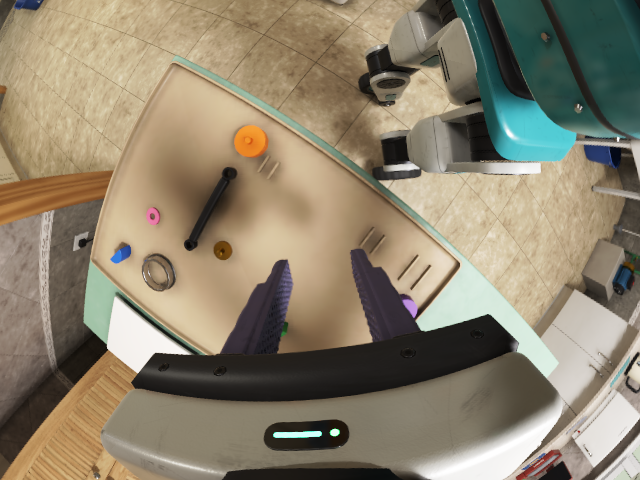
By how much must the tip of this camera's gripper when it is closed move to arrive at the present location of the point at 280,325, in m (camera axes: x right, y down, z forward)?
(-0.024, 0.028, -0.066)

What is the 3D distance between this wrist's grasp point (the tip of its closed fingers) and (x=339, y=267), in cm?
11.9

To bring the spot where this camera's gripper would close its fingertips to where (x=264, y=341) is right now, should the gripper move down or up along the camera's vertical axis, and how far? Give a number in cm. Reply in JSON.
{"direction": "down", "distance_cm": 2.4}

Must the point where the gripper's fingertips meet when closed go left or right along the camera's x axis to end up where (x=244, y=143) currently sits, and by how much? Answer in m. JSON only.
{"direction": "left", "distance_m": 0.087}

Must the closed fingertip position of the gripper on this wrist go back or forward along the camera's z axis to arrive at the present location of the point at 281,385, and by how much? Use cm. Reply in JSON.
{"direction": "back", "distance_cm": 14.6}

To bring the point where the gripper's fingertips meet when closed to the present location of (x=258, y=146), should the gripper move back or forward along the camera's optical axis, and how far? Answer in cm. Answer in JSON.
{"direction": "forward", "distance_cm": 5.7}

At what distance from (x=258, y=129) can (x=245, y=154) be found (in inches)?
1.28

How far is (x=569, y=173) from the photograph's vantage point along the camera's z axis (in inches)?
41.57

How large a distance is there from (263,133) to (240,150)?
33mm

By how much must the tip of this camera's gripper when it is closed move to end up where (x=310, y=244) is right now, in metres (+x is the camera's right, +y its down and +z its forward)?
(-0.013, -0.017, 0.107)

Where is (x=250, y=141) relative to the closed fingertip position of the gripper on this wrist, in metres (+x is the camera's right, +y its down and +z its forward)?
(-0.078, -0.132, 0.047)

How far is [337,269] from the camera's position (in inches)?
12.72

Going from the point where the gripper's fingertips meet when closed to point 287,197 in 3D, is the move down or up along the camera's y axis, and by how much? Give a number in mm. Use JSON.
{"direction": "up", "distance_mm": 75}

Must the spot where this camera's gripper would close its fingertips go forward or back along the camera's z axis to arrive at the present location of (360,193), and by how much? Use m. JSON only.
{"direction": "forward", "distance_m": 0.090}

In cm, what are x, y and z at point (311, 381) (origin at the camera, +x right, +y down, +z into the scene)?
(-0.2, 3.9, 6.1)

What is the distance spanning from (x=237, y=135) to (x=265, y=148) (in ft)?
0.121

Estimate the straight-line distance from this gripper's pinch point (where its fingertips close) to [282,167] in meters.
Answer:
0.144

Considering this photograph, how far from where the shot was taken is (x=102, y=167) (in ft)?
3.410

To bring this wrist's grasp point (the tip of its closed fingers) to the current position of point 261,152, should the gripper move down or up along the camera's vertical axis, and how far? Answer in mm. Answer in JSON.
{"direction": "up", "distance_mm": 124}

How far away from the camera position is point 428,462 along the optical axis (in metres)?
0.031
